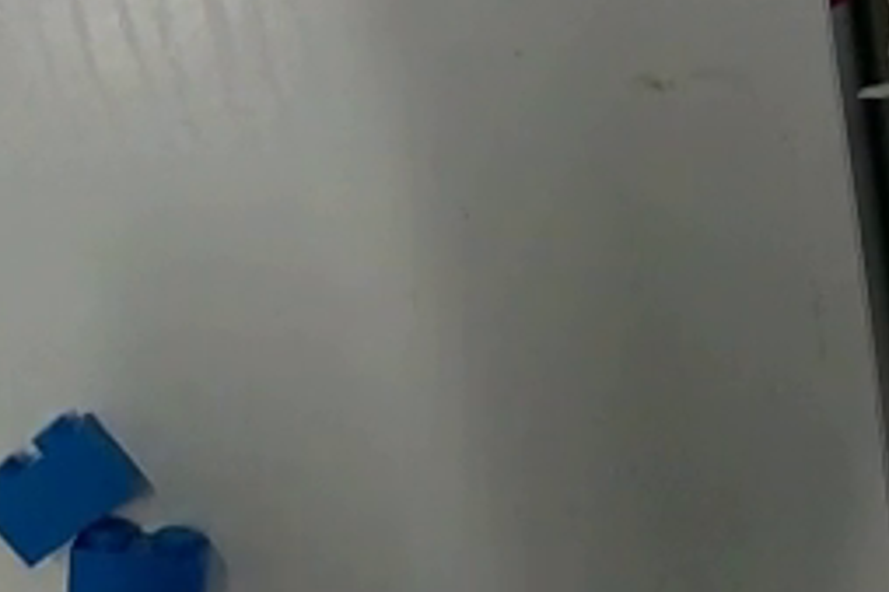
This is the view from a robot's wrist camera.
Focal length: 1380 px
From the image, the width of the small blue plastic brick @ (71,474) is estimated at 11 millimeters.
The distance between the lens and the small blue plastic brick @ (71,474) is 159 millimeters.
